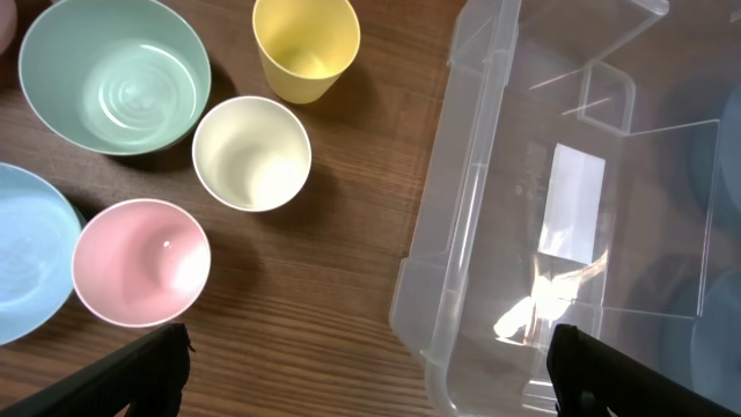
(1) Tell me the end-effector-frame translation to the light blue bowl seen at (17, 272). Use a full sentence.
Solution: The fingertips will meet the light blue bowl seen at (17, 272) after a gripper-frame move of 26.4cm to the left, 9.2cm down and 15.7cm forward.
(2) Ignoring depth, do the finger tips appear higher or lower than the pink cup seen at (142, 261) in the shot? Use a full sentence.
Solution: In the shot, the finger tips appear lower than the pink cup seen at (142, 261).
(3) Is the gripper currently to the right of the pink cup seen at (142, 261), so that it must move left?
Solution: Yes.
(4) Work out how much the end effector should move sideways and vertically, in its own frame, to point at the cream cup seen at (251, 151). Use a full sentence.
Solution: To center the cream cup seen at (251, 151) on the tool axis, the gripper moves 10.4cm to the left and 2.6cm down.
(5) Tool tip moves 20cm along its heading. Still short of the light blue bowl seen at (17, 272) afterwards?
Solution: No.
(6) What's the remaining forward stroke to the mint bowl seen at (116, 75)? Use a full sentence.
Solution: To be level with the mint bowl seen at (116, 75), the gripper must still advance 25.1cm.
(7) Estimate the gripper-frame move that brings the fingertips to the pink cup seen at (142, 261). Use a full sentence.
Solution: The hand-frame displacement from the fingertips to the pink cup seen at (142, 261) is 18.1cm to the left, 9.4cm down and 17.6cm forward.
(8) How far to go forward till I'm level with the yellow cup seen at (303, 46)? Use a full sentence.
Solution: Counting only the direction the gripper points, the yellow cup seen at (303, 46) is ahead of the jaw tips by 30.1cm.
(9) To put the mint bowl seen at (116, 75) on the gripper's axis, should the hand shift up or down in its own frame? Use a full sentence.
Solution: In the gripper frame, the vertical direction toward the mint bowl seen at (116, 75) is up.
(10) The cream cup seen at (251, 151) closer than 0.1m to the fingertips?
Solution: No.
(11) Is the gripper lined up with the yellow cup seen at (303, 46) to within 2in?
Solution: No.
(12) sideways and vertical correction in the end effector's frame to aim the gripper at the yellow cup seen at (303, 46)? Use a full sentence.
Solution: The in-plane displacement from the gripper axis to the yellow cup seen at (303, 46) amounts to 6.2cm to the left and 5.5cm up.
